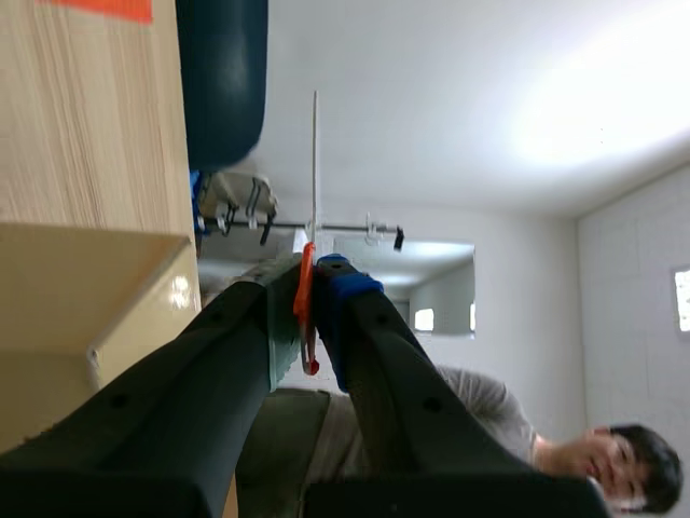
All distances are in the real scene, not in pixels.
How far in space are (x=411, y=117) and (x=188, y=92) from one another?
1264 mm

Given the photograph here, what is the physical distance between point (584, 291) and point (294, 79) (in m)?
2.014

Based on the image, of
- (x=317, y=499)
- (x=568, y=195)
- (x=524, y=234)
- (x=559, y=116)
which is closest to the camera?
(x=317, y=499)

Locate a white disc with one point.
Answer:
(314,161)

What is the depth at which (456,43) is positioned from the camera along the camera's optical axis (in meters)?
1.250

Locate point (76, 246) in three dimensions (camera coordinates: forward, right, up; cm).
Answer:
(20.1, -13.3, 0.5)

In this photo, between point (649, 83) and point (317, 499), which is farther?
point (649, 83)

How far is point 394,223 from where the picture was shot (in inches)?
102.24

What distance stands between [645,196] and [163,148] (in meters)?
2.274

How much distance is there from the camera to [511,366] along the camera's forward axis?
7.955 feet

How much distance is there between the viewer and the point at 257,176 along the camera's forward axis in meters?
2.042

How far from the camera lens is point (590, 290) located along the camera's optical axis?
2.385 meters

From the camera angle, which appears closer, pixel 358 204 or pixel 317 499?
pixel 317 499

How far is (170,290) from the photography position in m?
0.204

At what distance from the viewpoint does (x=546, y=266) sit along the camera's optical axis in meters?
2.521

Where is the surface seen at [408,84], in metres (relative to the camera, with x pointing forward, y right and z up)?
(1.454, 0.195, 0.593)

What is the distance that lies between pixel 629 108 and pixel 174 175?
5.306ft

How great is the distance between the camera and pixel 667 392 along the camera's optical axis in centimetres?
182.3
